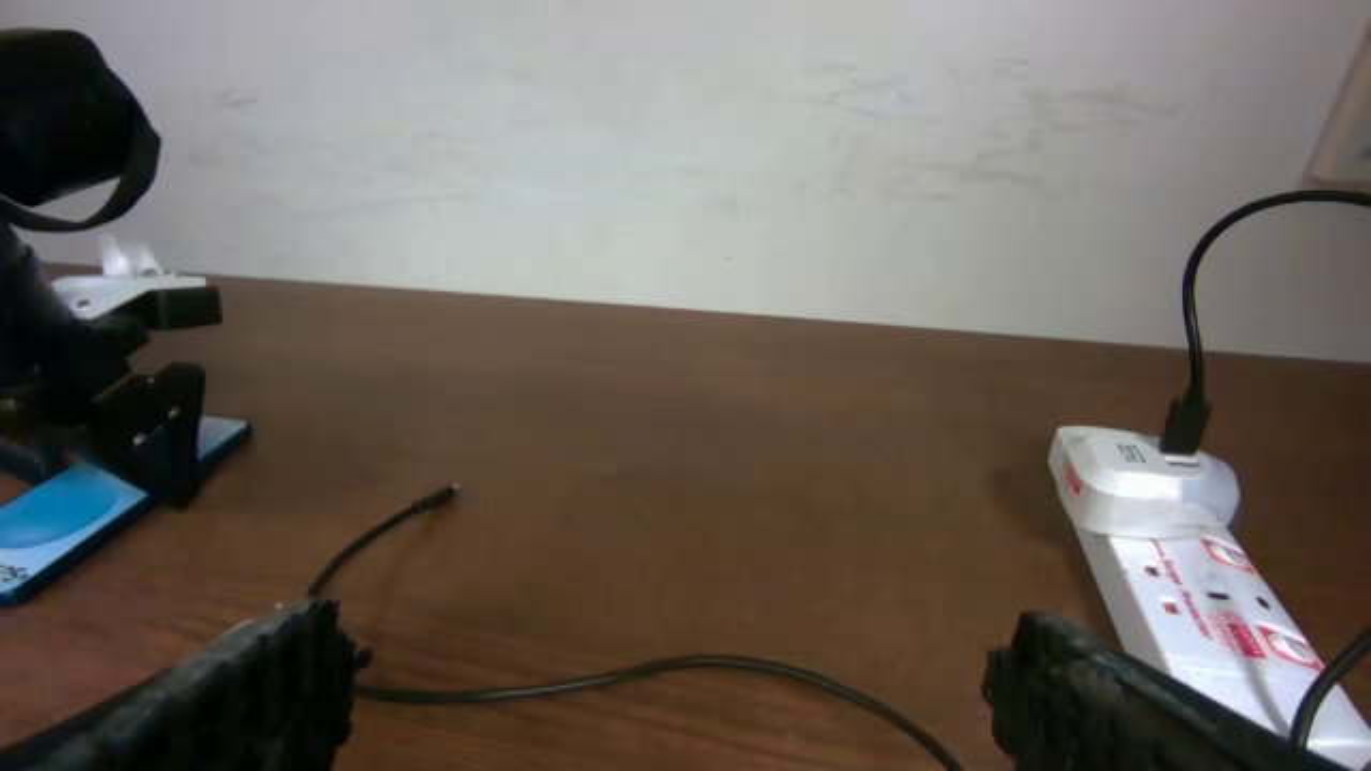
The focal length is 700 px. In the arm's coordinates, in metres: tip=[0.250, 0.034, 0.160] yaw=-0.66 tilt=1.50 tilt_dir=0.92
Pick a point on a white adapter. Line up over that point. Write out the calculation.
White adapter: at (1202, 620)
Going straight down, the gripper lands: below the picture
Offset right in the picture ≈ 0.212 m
Offset up in the picture ≈ 0.138 m
Picture right, in the arm's axes = (cos(yaw), sin(yaw)) = (cos(-0.66), sin(-0.66)) = (0.790, -0.613)
Picture up, in the arm's axes = (-sin(yaw), cos(yaw)) = (0.613, 0.790)
Move = offset right × picture right + offset up × picture up = 0.212 × (0.790, -0.613) + 0.138 × (0.613, 0.790) = (0.252, -0.021) m
Goal = tip + move = (0.250, 0.034) + (0.252, -0.021) = (0.502, 0.013) m
Distance to move = √(0.252² + (-0.021)²) = 0.253 m
Lined up already (within 0.02 m)? 0.253 ≥ 0.02, so no
